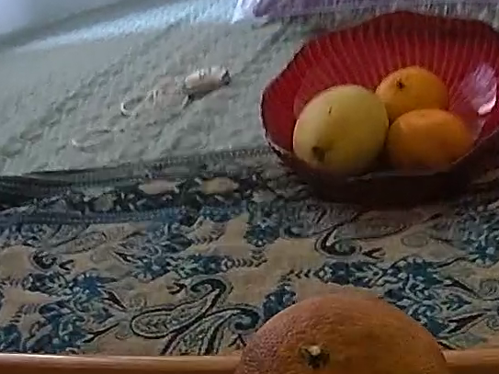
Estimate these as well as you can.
which is bigger, the yellow-green fruit at <343, 123> or the red bowl at <486, 78>, in real life?

red bowl

For horizontal centring in the photo, must the red bowl at <486, 78> travel left or right?

left

Relative position in the image: is the yellow-green fruit at <343, 123> right or left of the red bowl at <486, 78>?

left

